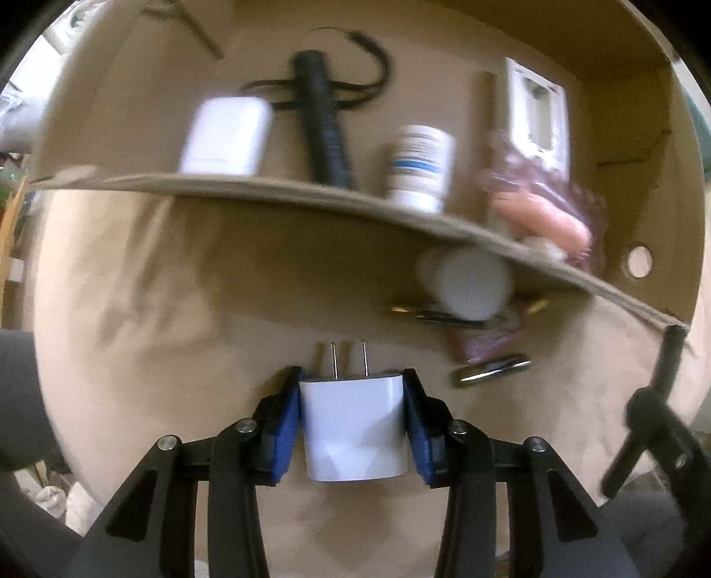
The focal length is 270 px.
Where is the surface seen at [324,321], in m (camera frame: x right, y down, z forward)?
(-0.011, 0.008, 0.110)

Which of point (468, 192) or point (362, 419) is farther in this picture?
point (468, 192)

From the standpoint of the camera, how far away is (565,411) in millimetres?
118

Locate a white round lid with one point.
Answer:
[467,284]

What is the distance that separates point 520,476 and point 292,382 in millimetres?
87

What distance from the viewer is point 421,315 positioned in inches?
4.38

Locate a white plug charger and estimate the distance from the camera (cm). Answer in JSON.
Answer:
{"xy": [355, 427], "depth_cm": 9.4}

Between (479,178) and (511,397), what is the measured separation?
0.109 m

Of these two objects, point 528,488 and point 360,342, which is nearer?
point 528,488

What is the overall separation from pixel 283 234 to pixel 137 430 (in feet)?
0.407

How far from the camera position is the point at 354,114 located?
107 millimetres

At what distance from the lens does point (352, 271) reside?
11.3 centimetres

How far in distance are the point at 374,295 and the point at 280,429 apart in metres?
0.064

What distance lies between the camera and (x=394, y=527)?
4.05 inches

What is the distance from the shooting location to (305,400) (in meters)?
0.096

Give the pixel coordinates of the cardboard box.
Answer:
(310, 187)

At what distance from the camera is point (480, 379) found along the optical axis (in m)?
0.114

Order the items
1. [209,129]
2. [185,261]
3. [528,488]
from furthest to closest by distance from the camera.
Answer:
1. [185,261]
2. [209,129]
3. [528,488]

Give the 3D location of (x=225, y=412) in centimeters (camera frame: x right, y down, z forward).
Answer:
(-5.4, 4.7, 10.2)

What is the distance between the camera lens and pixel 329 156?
99 mm
